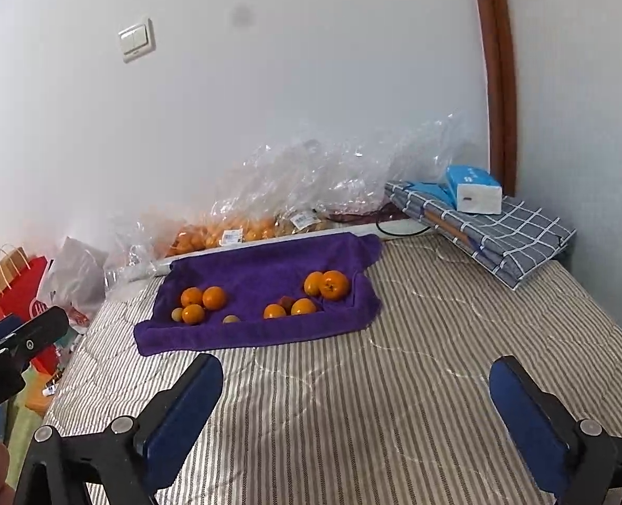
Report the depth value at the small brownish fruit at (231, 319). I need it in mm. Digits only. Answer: 447
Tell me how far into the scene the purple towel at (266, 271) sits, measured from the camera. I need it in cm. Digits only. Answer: 57.4
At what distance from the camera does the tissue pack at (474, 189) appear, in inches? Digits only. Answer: 20.6
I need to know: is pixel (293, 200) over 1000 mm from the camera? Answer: no
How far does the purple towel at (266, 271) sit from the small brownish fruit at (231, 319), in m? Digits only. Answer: 0.146
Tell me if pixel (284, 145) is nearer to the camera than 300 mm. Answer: no
